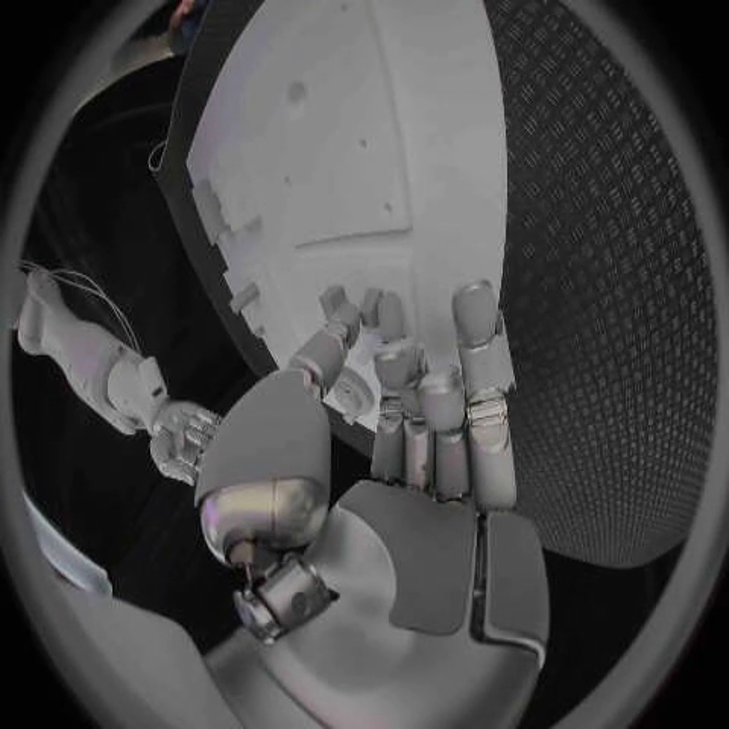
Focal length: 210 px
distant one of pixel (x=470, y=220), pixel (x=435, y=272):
pixel (x=435, y=272)
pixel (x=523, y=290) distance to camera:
8.9 centimetres
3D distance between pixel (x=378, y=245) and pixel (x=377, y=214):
2.1 centimetres
